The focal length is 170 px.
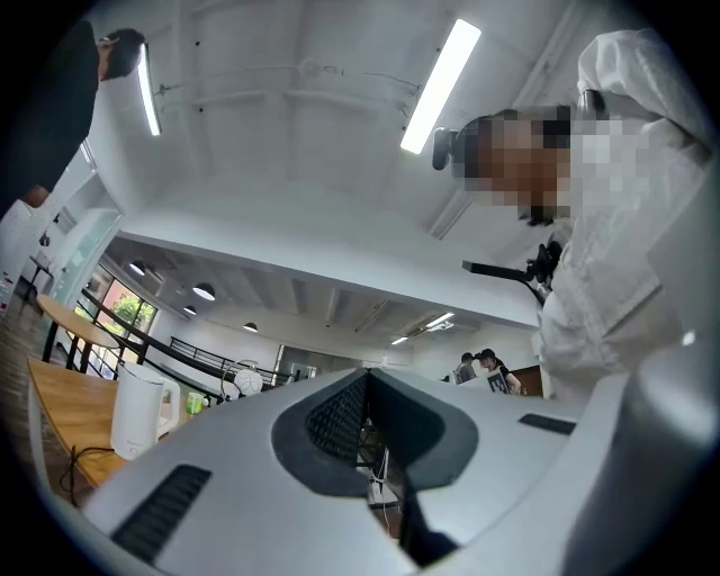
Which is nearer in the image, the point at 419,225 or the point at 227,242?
the point at 227,242

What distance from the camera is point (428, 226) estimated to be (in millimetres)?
2739

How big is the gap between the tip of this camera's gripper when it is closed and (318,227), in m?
2.305

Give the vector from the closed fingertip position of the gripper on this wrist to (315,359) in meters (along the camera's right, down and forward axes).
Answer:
(-1.992, 3.039, 6.700)

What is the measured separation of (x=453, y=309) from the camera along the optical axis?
2.141 meters

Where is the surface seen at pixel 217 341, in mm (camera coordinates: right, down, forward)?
(-6186, 2334, 5832)

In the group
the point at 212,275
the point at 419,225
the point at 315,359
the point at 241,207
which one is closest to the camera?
the point at 241,207

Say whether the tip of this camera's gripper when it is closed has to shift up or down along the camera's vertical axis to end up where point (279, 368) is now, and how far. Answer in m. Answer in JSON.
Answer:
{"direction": "down", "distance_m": 3.319}

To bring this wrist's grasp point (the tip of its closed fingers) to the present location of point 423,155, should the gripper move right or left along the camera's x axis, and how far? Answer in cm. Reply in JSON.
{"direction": "right", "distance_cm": 80.4}

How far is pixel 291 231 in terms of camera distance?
2040mm

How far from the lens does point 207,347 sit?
558.2 centimetres

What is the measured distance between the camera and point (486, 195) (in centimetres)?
200.3

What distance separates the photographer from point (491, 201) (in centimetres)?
207.1

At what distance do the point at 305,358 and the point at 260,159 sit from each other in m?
6.902

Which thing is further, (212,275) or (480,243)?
(212,275)

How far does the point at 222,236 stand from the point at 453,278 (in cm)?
322.0

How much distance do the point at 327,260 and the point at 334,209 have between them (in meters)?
0.955

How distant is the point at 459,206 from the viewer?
2168 mm

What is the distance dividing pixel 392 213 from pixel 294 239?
5.338ft

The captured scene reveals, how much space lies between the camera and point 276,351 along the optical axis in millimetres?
6401

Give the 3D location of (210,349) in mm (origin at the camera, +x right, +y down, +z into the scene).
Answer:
(-6427, 2653, 5599)

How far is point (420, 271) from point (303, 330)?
6.075 metres

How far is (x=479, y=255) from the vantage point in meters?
2.827

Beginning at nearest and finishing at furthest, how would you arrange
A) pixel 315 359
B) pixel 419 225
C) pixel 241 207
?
pixel 241 207
pixel 419 225
pixel 315 359

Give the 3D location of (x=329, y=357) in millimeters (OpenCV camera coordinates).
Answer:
(-1426, 3033, 6976)

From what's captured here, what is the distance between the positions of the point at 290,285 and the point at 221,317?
421.0cm

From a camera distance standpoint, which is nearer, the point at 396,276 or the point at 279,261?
the point at 279,261
